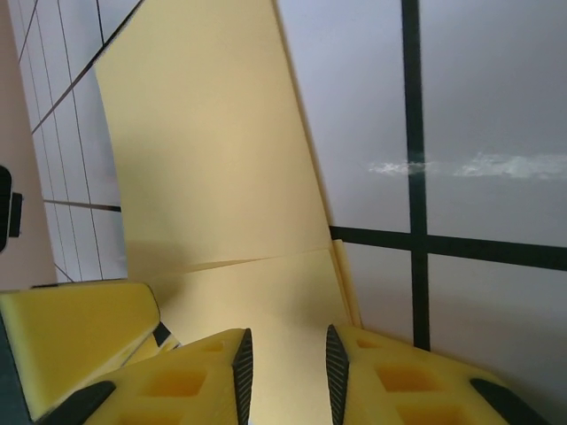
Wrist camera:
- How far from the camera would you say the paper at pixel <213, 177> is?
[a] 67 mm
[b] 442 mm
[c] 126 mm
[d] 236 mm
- [c]
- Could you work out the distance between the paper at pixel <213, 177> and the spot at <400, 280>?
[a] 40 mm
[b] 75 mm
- [b]
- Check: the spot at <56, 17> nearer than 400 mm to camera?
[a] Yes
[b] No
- [a]
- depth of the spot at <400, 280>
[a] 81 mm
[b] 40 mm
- [a]
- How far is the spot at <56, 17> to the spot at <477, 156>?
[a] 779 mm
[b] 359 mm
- [b]
